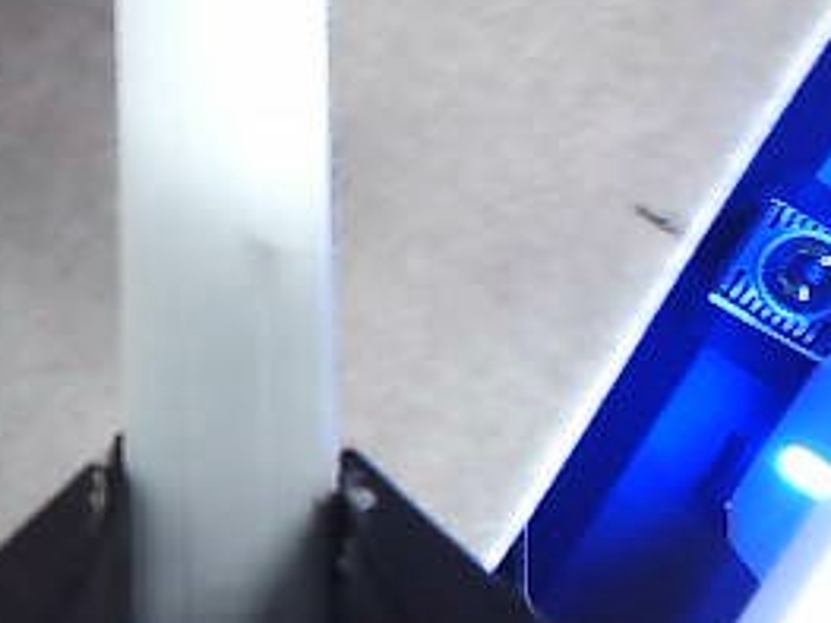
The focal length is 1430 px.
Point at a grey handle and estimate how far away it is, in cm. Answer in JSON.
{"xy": [222, 83], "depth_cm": 11.4}
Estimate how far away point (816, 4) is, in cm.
26.3
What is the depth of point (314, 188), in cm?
11.6
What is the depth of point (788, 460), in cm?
78.2
